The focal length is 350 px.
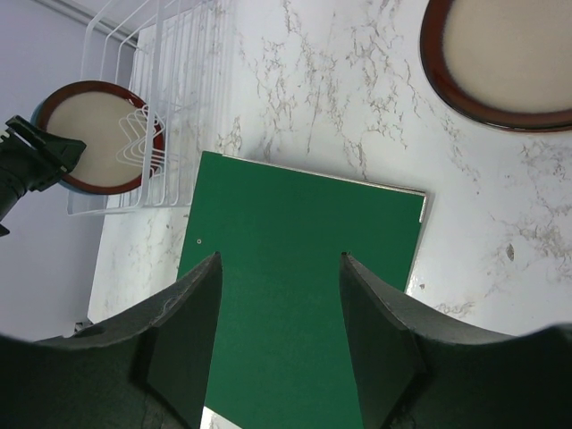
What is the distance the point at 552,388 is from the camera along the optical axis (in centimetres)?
3.6

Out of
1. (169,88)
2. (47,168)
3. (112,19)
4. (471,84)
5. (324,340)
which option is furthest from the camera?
(112,19)

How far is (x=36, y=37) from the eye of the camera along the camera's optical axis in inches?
28.58

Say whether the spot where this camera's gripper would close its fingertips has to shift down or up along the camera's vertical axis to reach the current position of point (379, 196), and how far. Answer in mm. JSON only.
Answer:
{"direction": "up", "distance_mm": 40}

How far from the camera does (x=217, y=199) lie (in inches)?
17.37

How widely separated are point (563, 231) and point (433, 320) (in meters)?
0.259

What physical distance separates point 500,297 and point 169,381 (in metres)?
0.295

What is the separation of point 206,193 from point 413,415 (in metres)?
0.405

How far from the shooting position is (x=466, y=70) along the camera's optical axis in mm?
299

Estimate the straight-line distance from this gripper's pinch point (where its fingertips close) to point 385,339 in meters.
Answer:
0.072

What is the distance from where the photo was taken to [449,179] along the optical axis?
327 millimetres

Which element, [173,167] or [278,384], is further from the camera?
[173,167]

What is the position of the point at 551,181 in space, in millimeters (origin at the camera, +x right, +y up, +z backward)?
(213, 27, -275)

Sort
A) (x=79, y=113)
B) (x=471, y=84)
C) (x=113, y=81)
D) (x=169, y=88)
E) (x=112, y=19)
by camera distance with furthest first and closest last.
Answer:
(x=113, y=81)
(x=112, y=19)
(x=169, y=88)
(x=79, y=113)
(x=471, y=84)

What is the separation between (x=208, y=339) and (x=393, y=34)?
0.384 metres

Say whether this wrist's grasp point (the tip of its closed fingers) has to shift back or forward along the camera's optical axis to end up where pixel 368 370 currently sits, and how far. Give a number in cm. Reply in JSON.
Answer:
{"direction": "back", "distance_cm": 4.9}

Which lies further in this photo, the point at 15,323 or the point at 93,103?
the point at 15,323

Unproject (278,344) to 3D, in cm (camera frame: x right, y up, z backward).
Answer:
(-0.7, -14.7, -39.6)

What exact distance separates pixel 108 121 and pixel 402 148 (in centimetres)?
52.4

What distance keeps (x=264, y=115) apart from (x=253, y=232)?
18.7 cm

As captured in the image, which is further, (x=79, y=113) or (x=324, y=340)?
(x=79, y=113)

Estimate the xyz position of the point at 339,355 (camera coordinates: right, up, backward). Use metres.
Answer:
(0.057, -0.146, -0.364)

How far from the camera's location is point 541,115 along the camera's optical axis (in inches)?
10.08

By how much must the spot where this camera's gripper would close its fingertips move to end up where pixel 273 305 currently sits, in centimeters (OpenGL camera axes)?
(-1.1, -8.2, -25.2)

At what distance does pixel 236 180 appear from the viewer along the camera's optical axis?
430 mm

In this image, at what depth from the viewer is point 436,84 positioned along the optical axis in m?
0.307

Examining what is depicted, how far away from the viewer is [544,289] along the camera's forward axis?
270 millimetres
